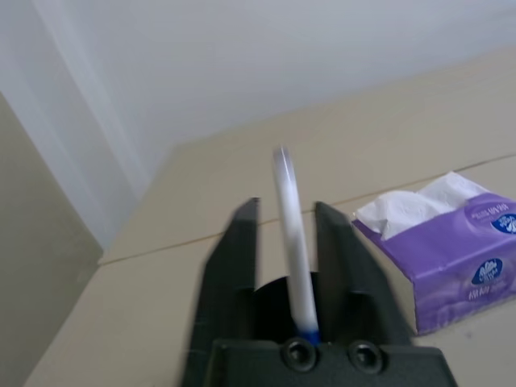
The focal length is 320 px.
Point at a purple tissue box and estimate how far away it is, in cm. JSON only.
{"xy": [455, 257], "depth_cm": 21.7}
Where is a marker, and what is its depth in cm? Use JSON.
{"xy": [294, 241], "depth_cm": 11.6}
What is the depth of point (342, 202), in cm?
42.6
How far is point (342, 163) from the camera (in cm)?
52.4
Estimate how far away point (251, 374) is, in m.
0.06
